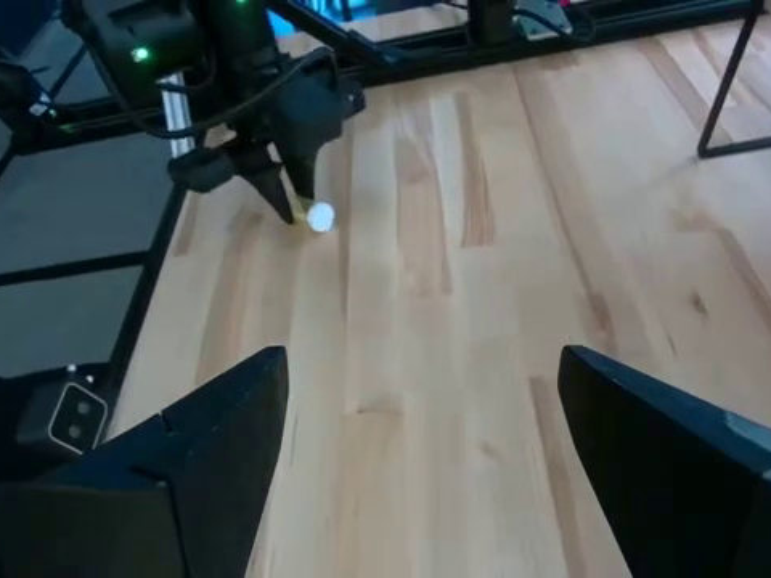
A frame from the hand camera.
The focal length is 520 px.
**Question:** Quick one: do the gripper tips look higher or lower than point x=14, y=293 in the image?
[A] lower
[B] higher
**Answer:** A

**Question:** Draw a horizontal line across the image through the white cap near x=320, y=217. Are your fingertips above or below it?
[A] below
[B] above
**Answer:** A

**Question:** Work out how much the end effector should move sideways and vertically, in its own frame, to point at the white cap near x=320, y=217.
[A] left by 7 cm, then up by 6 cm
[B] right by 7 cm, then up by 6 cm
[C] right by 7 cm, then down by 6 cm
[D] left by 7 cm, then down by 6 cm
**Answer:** D

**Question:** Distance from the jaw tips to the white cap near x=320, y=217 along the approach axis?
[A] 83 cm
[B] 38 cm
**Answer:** B

